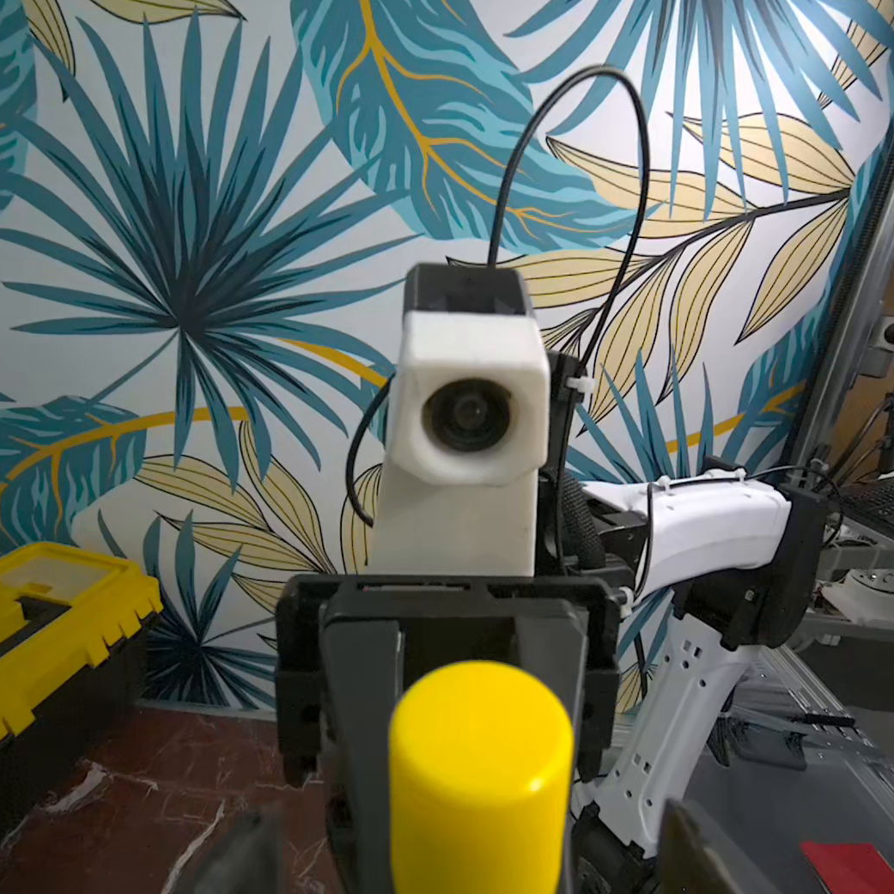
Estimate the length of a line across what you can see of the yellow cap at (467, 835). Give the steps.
Actual span ≈ 2.3 cm
Endpoints: (391, 835), (563, 835)
Span in the image = 563 - 391 = 172 px
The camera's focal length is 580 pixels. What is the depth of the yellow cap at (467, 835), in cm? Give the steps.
Depth = focal length × actual span / span in the image = 580 × 2.3 / 172 = 7.8 cm
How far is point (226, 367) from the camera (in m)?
0.68
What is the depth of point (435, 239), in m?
0.64
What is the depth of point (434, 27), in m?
0.57
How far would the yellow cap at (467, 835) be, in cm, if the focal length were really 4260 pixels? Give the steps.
Depth = focal length × actual span / span in the image = 4260 × 2.3 / 172 = 57.0 cm
